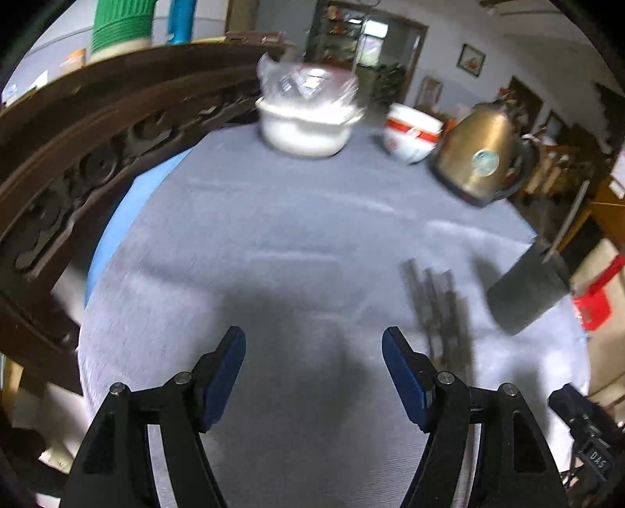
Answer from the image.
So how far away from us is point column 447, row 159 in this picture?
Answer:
about 38.6 cm
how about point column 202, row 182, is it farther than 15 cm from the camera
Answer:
yes
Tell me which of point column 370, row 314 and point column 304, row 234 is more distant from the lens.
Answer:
point column 304, row 234
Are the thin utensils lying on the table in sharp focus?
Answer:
No, they look blurry.
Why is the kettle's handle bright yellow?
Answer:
The kettle's handle isn't yellow; it's black.
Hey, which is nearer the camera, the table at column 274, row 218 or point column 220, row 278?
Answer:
point column 220, row 278
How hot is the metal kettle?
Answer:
Can't tell from a photo.
